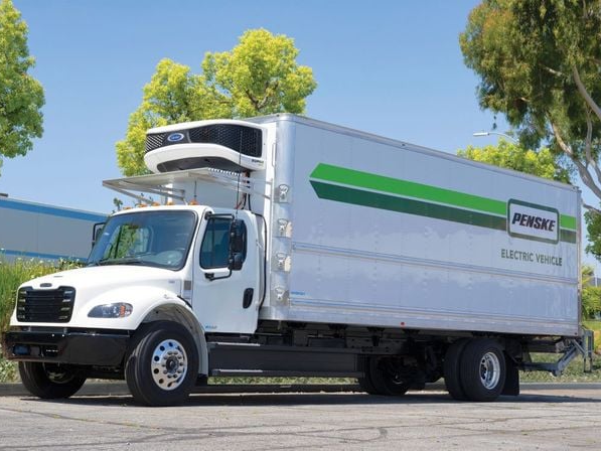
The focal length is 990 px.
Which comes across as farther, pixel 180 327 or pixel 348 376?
pixel 348 376

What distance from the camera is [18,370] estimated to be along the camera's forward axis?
14343 mm

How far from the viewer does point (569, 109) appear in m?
42.7

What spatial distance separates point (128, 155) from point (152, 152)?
29.1 metres

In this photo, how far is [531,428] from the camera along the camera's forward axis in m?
10.8

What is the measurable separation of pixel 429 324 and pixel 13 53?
26041 mm

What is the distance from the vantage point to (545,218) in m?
17.6

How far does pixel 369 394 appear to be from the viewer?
56.4 feet

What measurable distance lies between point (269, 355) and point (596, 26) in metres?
28.8

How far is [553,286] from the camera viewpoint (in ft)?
57.5

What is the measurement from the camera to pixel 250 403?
13964 mm

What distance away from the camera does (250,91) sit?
43.0 m

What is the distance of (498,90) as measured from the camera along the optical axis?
4260 centimetres

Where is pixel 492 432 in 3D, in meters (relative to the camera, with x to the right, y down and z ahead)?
(1.96, 2.11, 10.15)

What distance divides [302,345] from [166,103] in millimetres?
31227

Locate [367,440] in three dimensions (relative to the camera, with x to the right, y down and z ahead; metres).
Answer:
(0.61, 1.94, 8.95)

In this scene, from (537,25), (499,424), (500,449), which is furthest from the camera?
(537,25)

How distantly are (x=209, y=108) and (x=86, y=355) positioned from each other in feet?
104

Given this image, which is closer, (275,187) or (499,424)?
(499,424)

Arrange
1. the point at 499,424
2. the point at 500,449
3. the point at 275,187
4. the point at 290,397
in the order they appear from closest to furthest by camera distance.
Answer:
the point at 500,449
the point at 499,424
the point at 275,187
the point at 290,397

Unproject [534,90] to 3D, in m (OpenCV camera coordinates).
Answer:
(9.41, -5.46, 40.03)

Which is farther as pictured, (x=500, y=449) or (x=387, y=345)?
(x=387, y=345)

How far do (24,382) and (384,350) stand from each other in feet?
17.6
